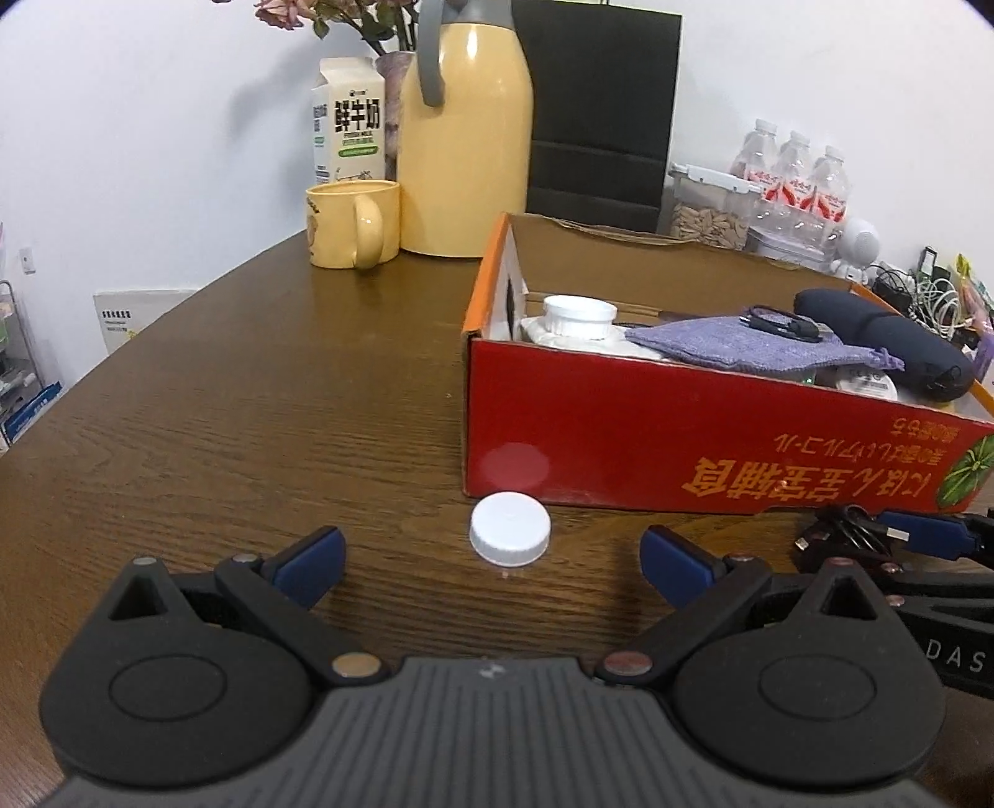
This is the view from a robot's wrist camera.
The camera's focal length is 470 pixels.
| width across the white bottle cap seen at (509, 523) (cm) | 2.9 |
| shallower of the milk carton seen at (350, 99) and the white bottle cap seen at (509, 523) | white bottle cap |
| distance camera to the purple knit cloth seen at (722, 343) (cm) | 20.1 |
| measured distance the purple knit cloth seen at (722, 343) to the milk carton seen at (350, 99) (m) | 0.492 |
